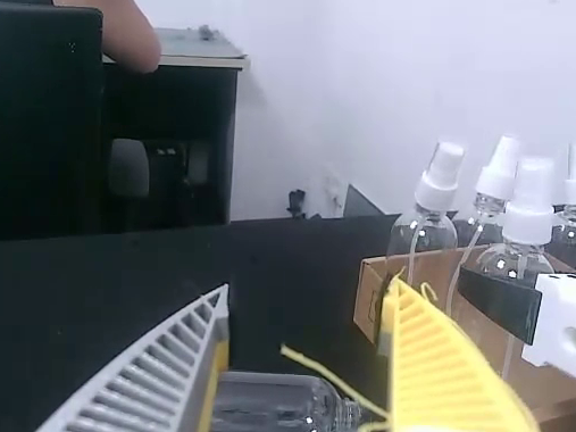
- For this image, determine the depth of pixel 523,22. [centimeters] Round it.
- ~84 cm.
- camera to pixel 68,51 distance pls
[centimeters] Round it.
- ~63 cm.
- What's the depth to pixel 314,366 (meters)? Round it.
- ~0.34 m.
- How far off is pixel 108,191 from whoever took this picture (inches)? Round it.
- ~38 in.
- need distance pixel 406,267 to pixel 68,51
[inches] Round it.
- ~20 in.
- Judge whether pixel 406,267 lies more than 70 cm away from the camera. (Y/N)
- N.
